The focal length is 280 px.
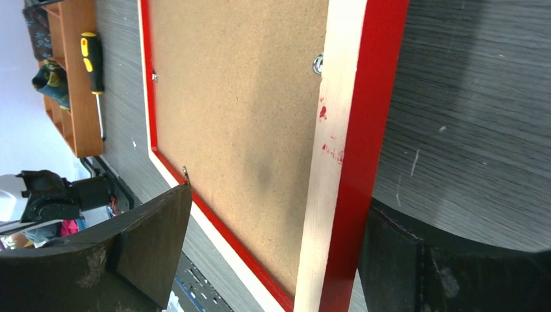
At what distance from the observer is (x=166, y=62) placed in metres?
0.284

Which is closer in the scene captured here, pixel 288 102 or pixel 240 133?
pixel 288 102

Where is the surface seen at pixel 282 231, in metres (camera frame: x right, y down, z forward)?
(0.006, 0.042, 0.167)

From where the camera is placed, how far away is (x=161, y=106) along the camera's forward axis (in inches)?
12.29

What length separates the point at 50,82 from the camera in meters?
0.472

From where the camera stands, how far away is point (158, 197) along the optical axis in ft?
0.414

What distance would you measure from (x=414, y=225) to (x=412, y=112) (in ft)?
0.304

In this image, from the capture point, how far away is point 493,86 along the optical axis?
135 millimetres

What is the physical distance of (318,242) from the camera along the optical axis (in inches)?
4.44

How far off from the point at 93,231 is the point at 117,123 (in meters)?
0.470

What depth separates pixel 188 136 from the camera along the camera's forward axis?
26.4cm

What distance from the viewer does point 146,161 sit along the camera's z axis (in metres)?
0.442

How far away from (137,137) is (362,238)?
16.62 inches

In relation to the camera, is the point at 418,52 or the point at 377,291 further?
the point at 418,52

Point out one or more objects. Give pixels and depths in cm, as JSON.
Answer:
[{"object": "yellow-handled screwdriver", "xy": [92, 65], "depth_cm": 47.9}]

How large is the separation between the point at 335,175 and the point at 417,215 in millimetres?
101

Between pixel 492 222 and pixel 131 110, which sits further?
pixel 131 110

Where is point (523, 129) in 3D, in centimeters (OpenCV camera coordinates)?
(11.8, -1.4, 13.1)
